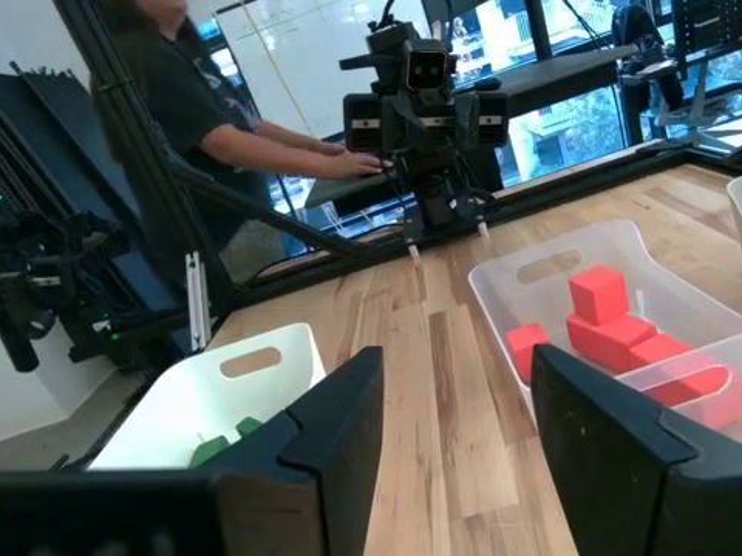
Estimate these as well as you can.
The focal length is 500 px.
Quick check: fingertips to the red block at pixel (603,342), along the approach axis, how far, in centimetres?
22.4 centimetres
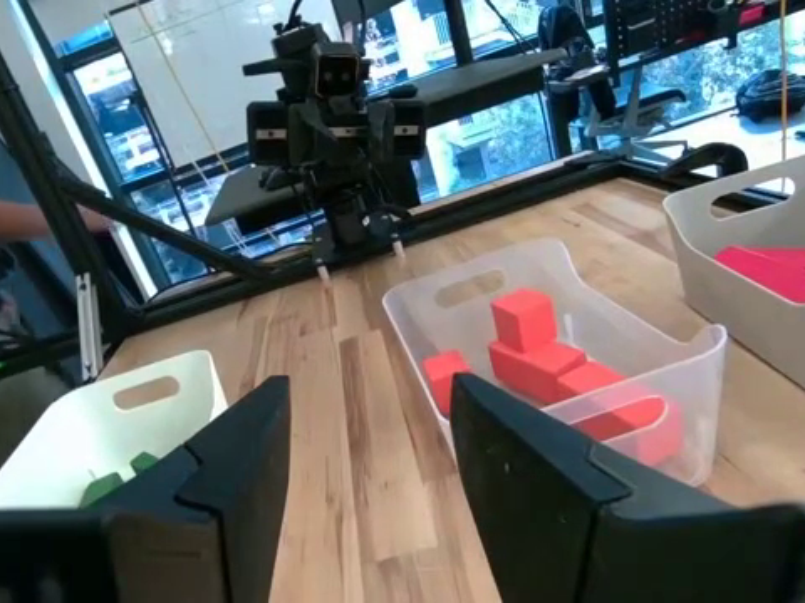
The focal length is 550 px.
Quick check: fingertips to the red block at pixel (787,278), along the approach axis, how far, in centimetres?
22.4 centimetres
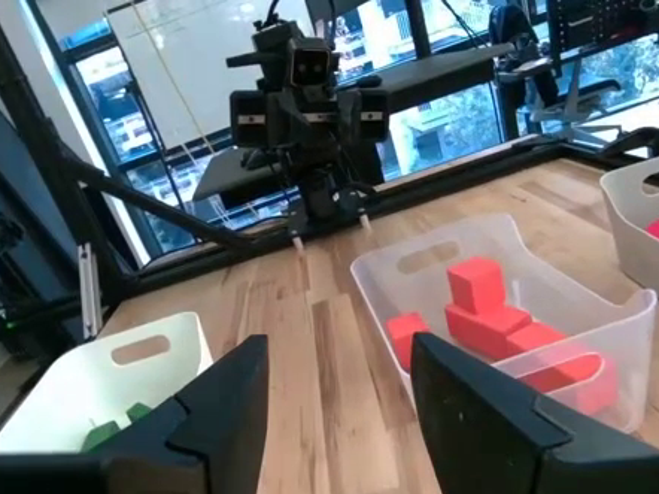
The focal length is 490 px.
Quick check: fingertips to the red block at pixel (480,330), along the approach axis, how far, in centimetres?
22.4 centimetres
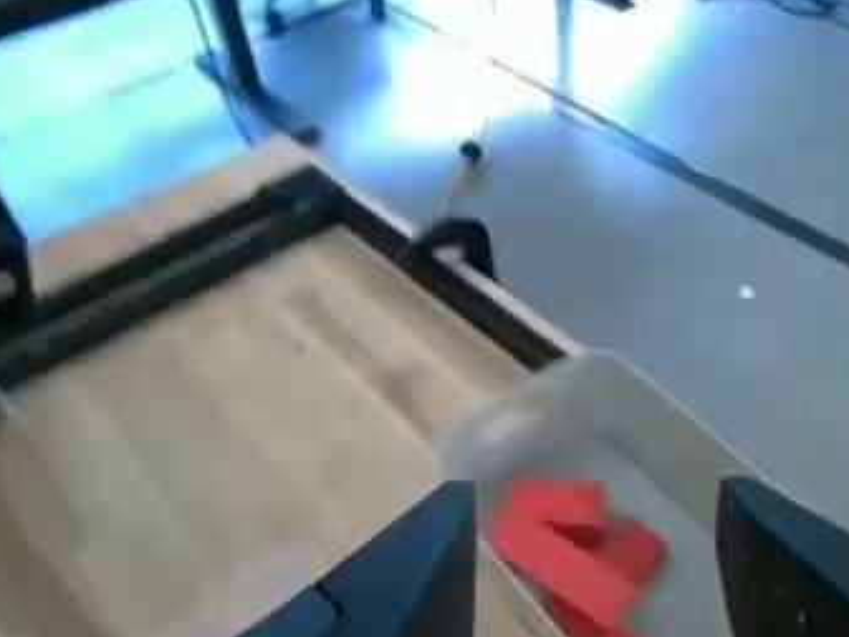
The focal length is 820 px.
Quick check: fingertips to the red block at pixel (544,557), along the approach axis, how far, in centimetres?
30.5 centimetres
